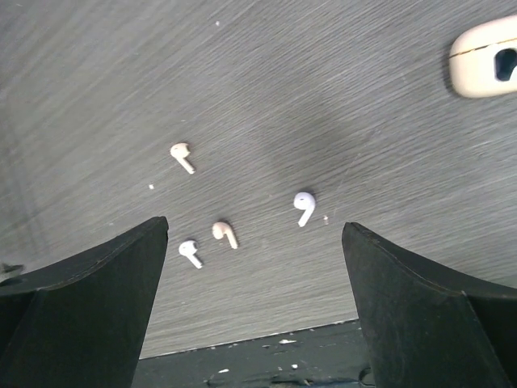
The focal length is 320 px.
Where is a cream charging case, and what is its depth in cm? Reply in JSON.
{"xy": [483, 54], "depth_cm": 19.4}
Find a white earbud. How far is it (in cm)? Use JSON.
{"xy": [304, 201], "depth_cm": 26.5}
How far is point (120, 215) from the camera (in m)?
0.36
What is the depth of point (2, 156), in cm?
41.3
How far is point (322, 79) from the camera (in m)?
0.25
